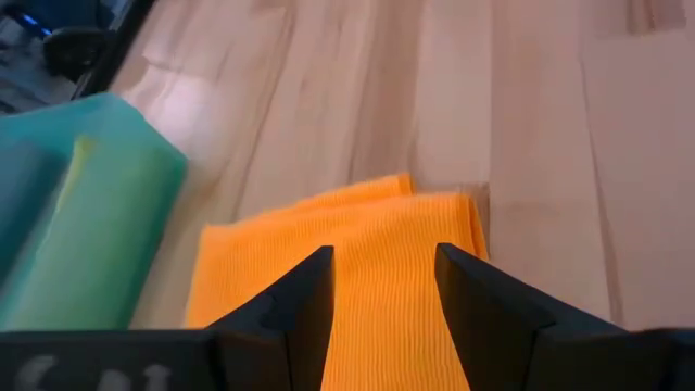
<question>Give me the range from the camera to point <654, 311>. Tell me briefly.</question>
<answer>Depth: 12.6 cm.</answer>
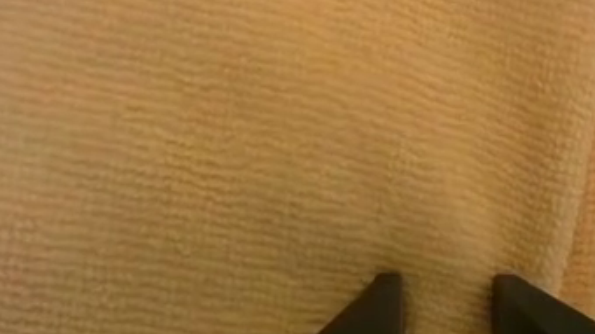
<question>Give me the range from the camera to point <46, 165>. Tell me briefly.</question>
<answer>Depth: 10.6 cm.</answer>
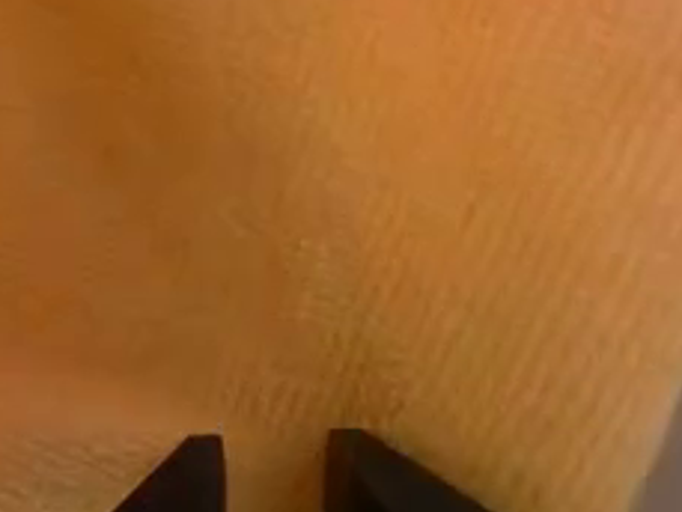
<question>Give me the range from the camera to point <230, 102>. Tell me briefly.</question>
<answer>Depth: 11.9 cm.</answer>
